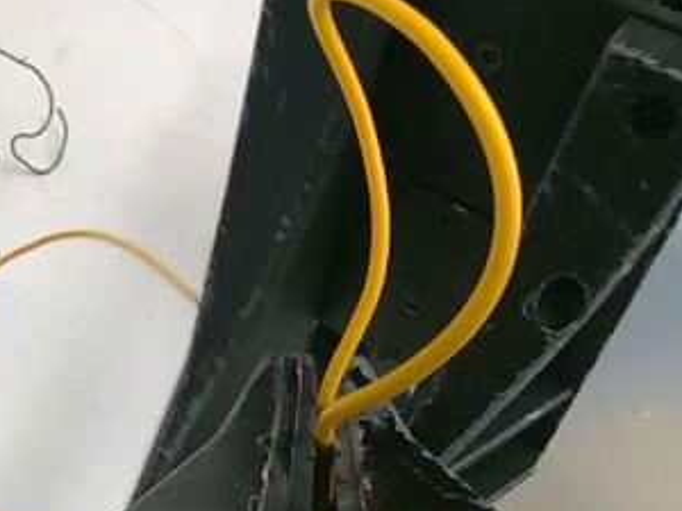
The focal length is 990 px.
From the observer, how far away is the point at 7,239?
1.535 feet

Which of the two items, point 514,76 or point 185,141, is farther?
point 185,141

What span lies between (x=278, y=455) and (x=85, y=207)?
42.0 centimetres

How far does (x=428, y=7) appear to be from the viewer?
0.565 ft

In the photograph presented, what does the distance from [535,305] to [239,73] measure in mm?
463

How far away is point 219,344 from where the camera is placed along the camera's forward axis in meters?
0.18

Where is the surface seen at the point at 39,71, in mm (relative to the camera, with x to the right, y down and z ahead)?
(-159, -97, 518)

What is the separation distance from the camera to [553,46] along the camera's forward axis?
0.549 feet

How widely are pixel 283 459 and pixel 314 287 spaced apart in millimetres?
88

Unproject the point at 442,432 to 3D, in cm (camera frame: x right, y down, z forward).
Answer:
(1.8, 3.1, 17.2)

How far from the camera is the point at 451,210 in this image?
18.6cm

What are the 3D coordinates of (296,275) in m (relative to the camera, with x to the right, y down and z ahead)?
(-0.008, 0.004, 0.179)

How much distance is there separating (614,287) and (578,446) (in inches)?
19.25

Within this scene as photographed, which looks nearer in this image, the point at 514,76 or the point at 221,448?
the point at 221,448

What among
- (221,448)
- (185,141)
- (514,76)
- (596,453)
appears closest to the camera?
(221,448)

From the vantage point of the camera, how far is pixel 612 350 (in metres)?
0.69

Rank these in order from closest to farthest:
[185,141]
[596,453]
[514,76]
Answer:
[514,76], [185,141], [596,453]

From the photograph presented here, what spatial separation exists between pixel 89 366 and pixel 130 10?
225 millimetres

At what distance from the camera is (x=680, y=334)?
75.2 cm

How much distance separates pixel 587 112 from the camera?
15.9 cm

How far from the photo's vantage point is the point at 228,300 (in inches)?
6.97
